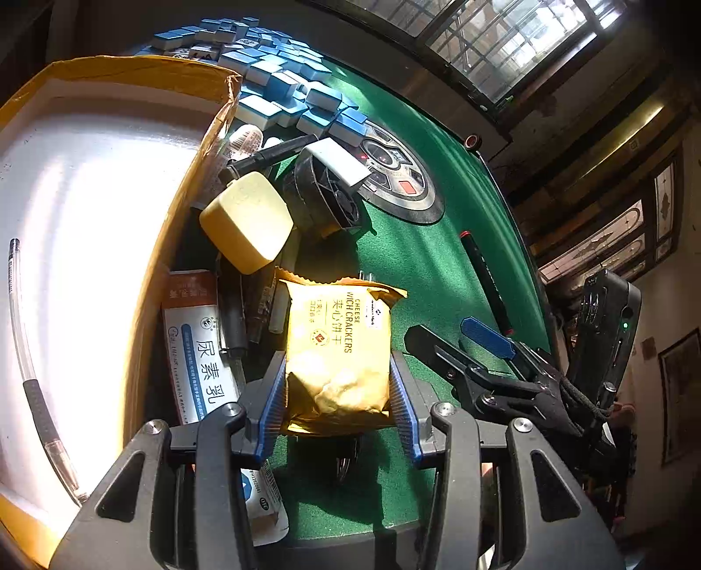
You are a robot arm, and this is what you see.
[request] How far is pixel (x=167, y=169) from where the picture was taken?
[reply] 0.141 m
[request] How far from the camera would you say pixel (x=239, y=430) is?
[reply] 0.070 m
[request] what is distance of pixel (x=455, y=203) to the camera
[reply] 0.389 m
[request] What's the distance from my viewpoint to pixel (x=111, y=244)?
[reply] 0.108 m
[request] What is the distance between the camera and pixel (x=339, y=336)?
[reply] 0.114 m
[request] pixel (x=368, y=498) further from lens than pixel (x=272, y=83)
Answer yes or no.
[reply] no
[request] I'd like to know the distance between pixel (x=167, y=169) and pixel (x=239, y=430).
[reply] 0.164 m
